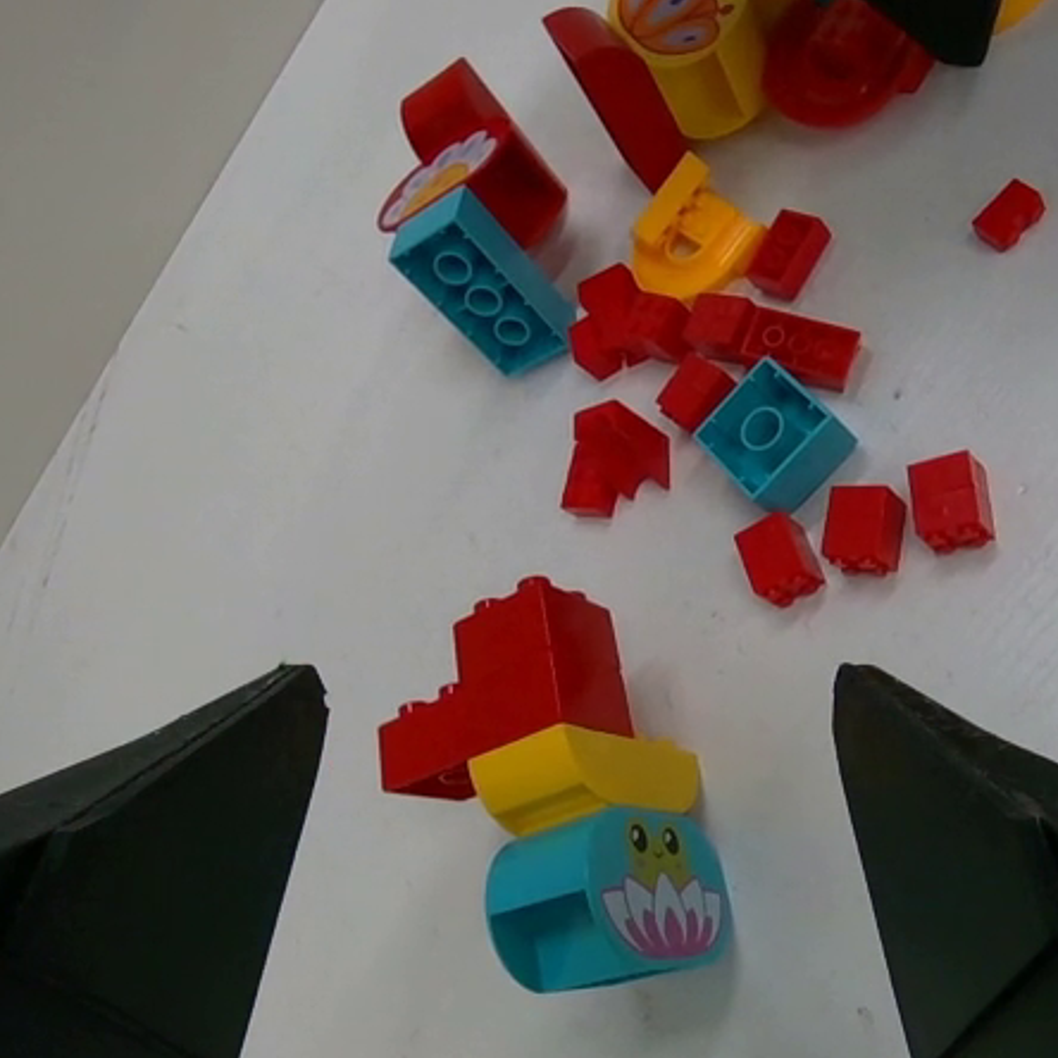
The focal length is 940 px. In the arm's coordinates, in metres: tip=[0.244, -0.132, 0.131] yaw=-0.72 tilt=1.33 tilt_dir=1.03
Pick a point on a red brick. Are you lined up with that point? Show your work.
Red brick: at (530, 666)
Spot straight below the gripper: (861, 786)
Error right in the picture ≈ -0.057 m
Error up in the picture ≈ 0.027 m
Picture right, in the arm's axes = (cos(yaw), sin(yaw)) = (cos(-0.72), sin(-0.72)) = (0.752, -0.659)
Picture up, in the arm's axes = (-sin(yaw), cos(yaw)) = (0.659, 0.752)
Move = error right × picture right + error up × picture up = -0.057 × (0.752, -0.659) + 0.027 × (0.659, 0.752) = (-0.025, 0.058) m
Target = tip + move = (0.244, -0.132) + (-0.025, 0.058) = (0.219, -0.074) m
Length of the move = √((-0.025)² + 0.058²) = 0.063 m
Lined up (within 0.02 m)? 0.063 ≥ 0.02, so no
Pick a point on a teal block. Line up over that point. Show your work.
Teal block: at (775, 432)
Spot straight below the gripper: (861, 786)
Error right in the picture ≈ -0.008 m
Error up in the picture ≈ 0.100 m
Picture right, in the arm's axes = (cos(yaw), sin(yaw)) = (cos(-0.72), sin(-0.72)) = (0.752, -0.659)
Picture up, in the arm's axes = (-sin(yaw), cos(yaw)) = (0.659, 0.752)
Move = error right × picture right + error up × picture up = -0.008 × (0.752, -0.659) + 0.100 × (0.659, 0.752) = (0.060, 0.080) m
Target = tip + move = (0.244, -0.132) + (0.060, 0.080) = (0.304, -0.052) m
Length of the move = √(0.060² + 0.080²) = 0.100 m
Lined up before the move (within 0.02 m)? 0.100 ≥ 0.02, so no
